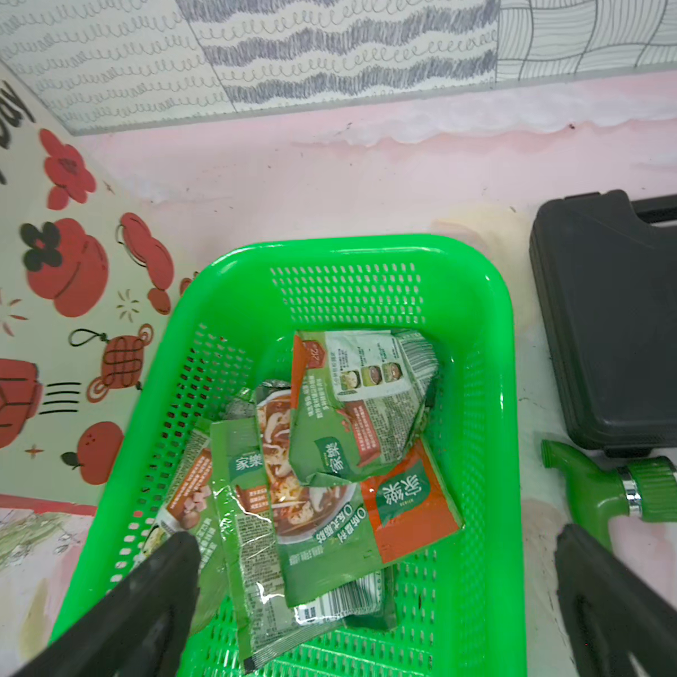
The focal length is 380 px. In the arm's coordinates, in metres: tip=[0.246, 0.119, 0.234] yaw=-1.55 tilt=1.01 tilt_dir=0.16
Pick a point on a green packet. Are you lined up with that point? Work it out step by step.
Green packet: pixel (360, 374)
Where the gripper would land, going straight down: (436, 562)
Gap right in the picture ≈ -0.048 m
Gap up in the picture ≈ 0.125 m
Picture right, in the arm's axes = (cos(yaw), sin(yaw)) = (cos(-1.55), sin(-1.55)) = (0.021, -1.000)
Picture up, in the arm's axes = (-sin(yaw), cos(yaw)) = (1.000, 0.021)
Move = gap right · picture right + gap up · picture up = -0.048 · (0.021, -1.000) + 0.125 · (1.000, 0.021) = (0.124, 0.051) m
Target = tip + move = (0.246, 0.119) + (0.124, 0.051) = (0.370, 0.170) m
Length of the move = √(0.124² + 0.051²) = 0.134 m
Lined up (within 0.02 m)? 0.134 ≥ 0.02, so no
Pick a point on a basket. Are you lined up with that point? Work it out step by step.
Basket: pixel (423, 283)
Where the gripper would land, going straight down: (436, 562)
Gap right in the picture ≈ 0.009 m (measured in the arm's xy plane; from this camera angle, the point appears left of the landing spot)
Gap up in the picture ≈ 0.188 m
Picture right, in the arm's axes = (cos(yaw), sin(yaw)) = (cos(-1.55), sin(-1.55)) = (0.021, -1.000)
Picture up, in the arm's axes = (-sin(yaw), cos(yaw)) = (1.000, 0.021)
Move = gap right · picture right + gap up · picture up = 0.009 · (0.021, -1.000) + 0.188 · (1.000, 0.021) = (0.188, -0.005) m
Target = tip + move = (0.246, 0.119) + (0.188, -0.005) = (0.434, 0.114) m
Length of the move = √(0.188² + (-0.005)²) = 0.188 m
Lined up (within 0.02 m)? 0.188 ≥ 0.02, so no
